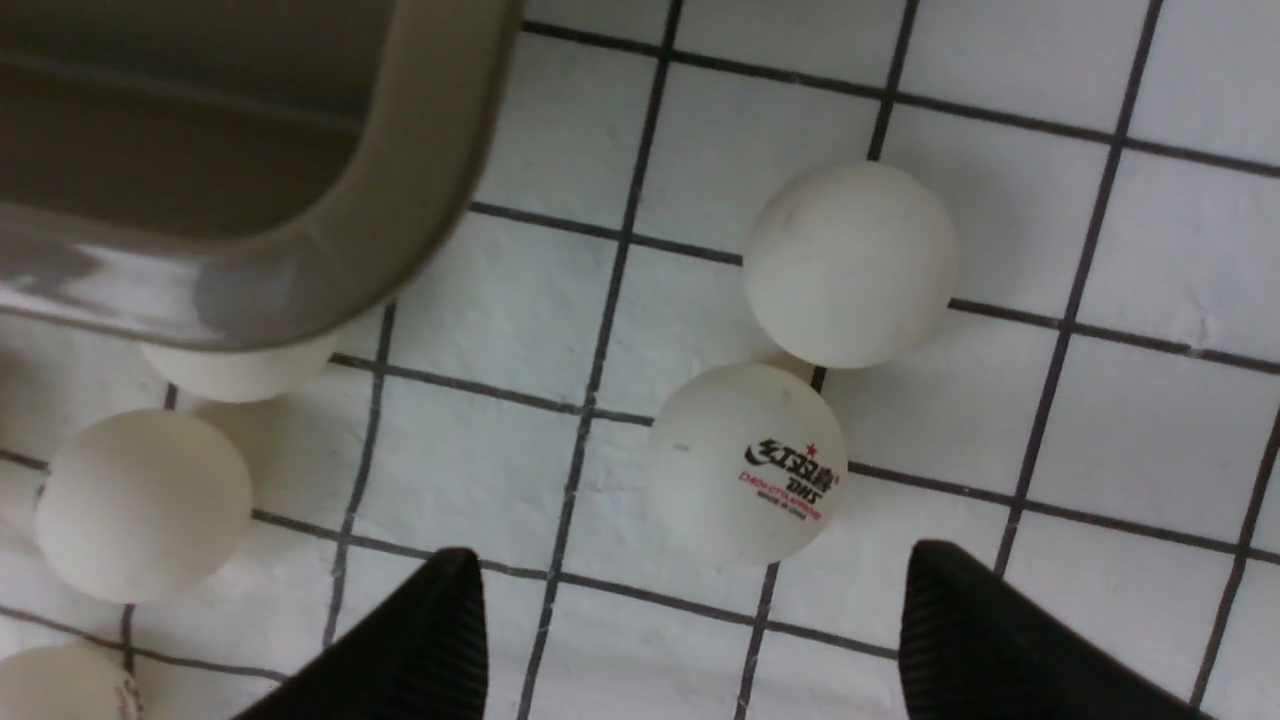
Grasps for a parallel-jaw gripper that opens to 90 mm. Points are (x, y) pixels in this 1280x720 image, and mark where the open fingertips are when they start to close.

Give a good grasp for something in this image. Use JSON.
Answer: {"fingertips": [[614, 473], [995, 272]]}

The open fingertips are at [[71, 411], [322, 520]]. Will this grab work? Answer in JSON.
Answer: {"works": true}

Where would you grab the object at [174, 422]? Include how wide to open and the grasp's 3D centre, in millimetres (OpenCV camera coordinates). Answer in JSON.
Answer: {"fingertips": [[131, 359], [246, 612]], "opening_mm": 61, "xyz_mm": [-104, 24, 201]}

